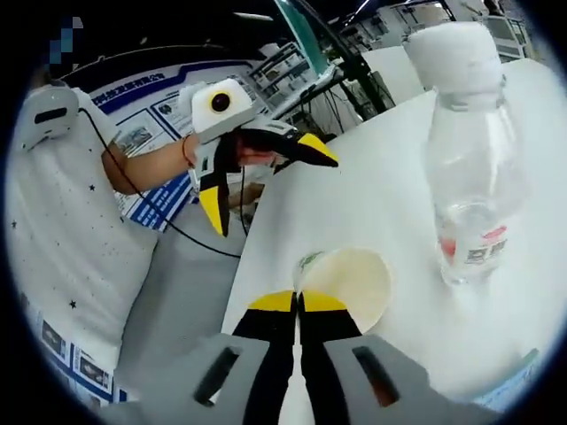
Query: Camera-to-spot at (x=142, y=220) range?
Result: 120.2 centimetres
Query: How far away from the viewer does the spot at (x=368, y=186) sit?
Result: 26.8 centimetres
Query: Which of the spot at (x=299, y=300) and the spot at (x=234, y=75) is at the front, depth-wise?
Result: the spot at (x=299, y=300)
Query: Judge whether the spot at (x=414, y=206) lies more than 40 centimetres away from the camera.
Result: no
